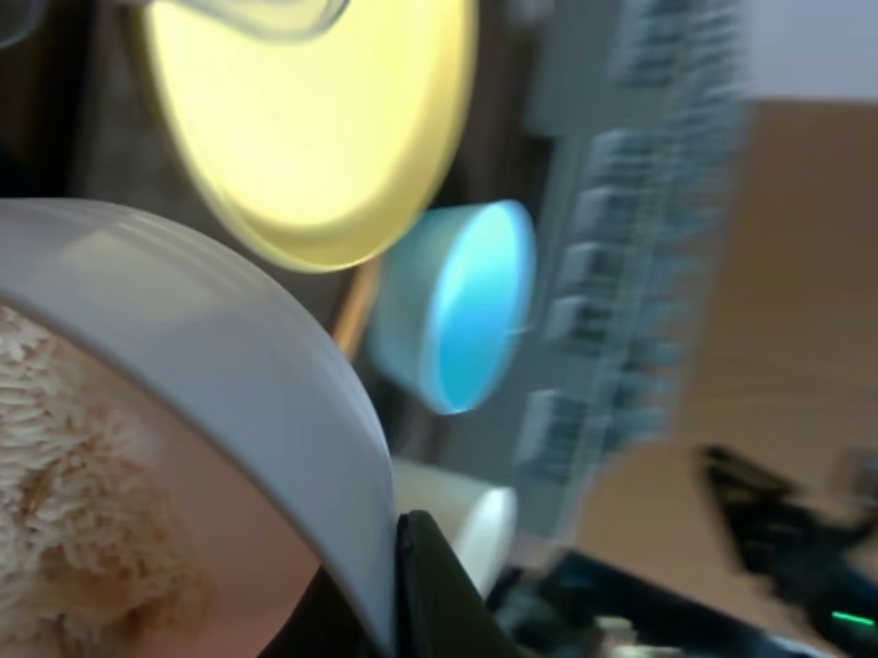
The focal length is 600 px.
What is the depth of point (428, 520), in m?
0.09
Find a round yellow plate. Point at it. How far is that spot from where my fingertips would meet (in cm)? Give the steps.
Where the fingertips would meet: pixel (377, 540), depth ≈ 9.5 cm
Round yellow plate: pixel (315, 121), depth ≈ 25.3 cm
Ahead = object depth - fingertip depth = 25.3 - 9.5 = 15.8 cm
Right of the fingertips ≈ -2.8 cm
Down from the fingertips ≈ -12.3 cm
Total distance = sqrt(ahead^2 + right^2 + down^2) = sqrt(15.8^2 + (-2.8)^2 + (-12.3)^2) = 20.2 cm
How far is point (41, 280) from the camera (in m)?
0.06
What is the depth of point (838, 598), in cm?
40.8
